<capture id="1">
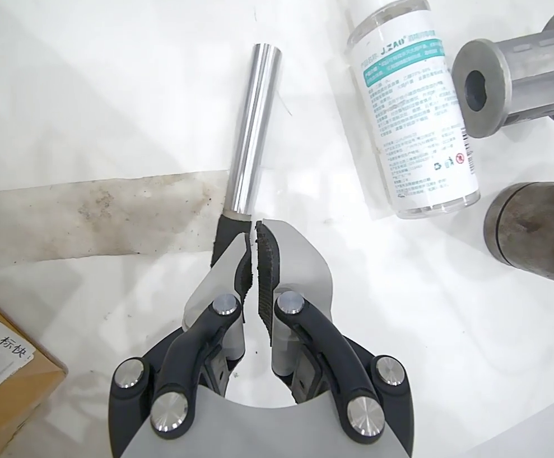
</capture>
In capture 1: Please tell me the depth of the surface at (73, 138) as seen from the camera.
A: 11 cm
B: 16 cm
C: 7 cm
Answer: B
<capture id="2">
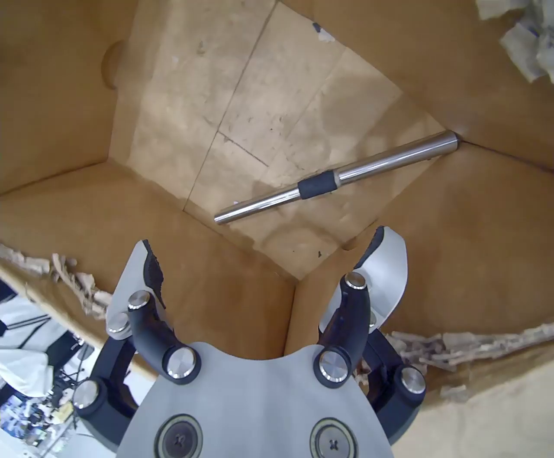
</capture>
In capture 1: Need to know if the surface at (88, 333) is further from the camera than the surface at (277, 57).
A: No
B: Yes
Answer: B
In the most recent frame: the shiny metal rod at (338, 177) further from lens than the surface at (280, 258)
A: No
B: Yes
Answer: A
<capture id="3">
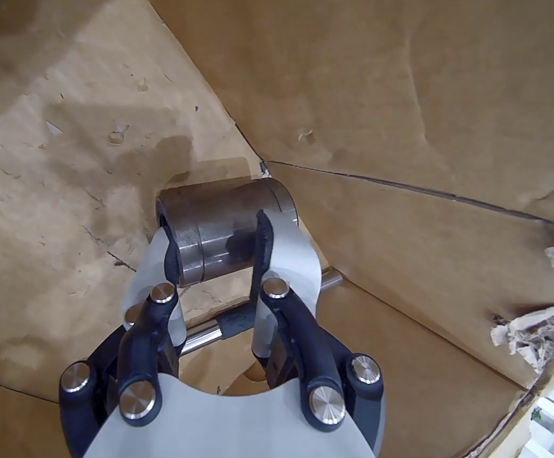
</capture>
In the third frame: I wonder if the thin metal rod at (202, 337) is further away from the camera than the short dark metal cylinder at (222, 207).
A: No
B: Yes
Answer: B
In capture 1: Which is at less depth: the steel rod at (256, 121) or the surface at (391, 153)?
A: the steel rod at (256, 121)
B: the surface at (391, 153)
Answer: B
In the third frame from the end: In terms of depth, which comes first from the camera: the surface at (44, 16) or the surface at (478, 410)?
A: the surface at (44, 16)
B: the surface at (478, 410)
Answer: A
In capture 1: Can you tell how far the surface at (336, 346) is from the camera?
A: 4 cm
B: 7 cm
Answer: B
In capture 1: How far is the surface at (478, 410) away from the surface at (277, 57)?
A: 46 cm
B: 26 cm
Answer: B
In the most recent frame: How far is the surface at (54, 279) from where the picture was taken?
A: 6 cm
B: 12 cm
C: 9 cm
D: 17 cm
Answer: B
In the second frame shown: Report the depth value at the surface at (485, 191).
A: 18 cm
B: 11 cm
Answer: B
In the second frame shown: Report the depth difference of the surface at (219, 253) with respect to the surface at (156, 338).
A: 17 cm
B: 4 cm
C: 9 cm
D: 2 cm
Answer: A
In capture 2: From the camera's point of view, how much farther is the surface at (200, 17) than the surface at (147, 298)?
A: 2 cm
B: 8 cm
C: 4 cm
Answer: B
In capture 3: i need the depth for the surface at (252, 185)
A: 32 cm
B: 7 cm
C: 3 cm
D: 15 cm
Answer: D
